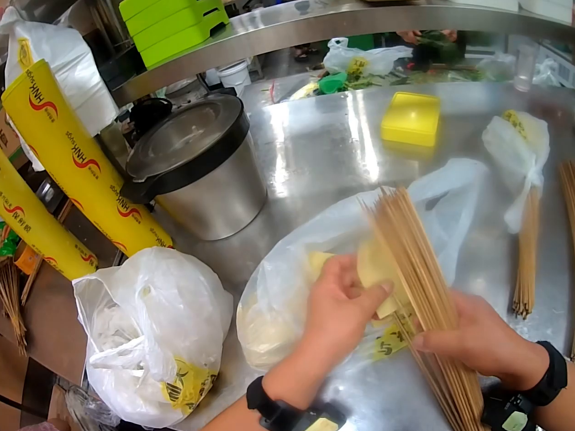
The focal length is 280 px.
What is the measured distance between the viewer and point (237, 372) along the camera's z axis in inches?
13.02

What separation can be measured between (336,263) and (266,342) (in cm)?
13.0

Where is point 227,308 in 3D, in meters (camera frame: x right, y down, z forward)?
(-0.085, 0.128, 0.369)

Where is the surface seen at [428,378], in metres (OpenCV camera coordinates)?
(0.152, 0.182, 0.244)

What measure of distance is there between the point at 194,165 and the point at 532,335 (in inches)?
20.22

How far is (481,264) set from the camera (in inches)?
14.13

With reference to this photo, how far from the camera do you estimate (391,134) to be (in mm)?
535

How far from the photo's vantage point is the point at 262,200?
51.7 cm

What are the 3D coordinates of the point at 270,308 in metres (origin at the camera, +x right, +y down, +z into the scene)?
(-0.021, 0.110, 0.322)

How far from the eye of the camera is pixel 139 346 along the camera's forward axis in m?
0.241

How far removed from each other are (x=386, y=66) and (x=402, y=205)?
3.408 feet

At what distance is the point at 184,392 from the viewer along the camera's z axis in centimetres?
26.4

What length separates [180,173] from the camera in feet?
1.165

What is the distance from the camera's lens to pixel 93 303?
1.044ft

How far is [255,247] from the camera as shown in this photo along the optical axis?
475 millimetres
